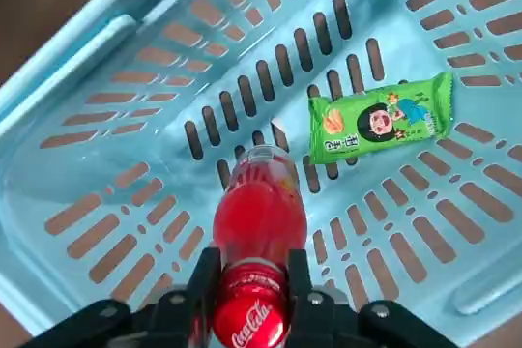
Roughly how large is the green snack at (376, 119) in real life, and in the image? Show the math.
Physical size ~ 11.8 cm
Opposite edges: (310, 132), (451, 105)
Apparent size = sqrt((451 - 310)**2 + (132 - 105)**2) = 144 px
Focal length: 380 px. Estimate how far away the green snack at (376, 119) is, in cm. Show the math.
Depth = focal length * physical size / apparent size = 380 * 11.8 / 144 = 31.1 cm
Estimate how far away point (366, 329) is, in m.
0.099
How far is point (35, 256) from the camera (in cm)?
19.9
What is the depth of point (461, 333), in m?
0.180
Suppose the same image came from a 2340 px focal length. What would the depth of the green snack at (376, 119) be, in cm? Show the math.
Depth = focal length * physical size / apparent size = 2340 * 11.8 / 144 = 191.8 cm
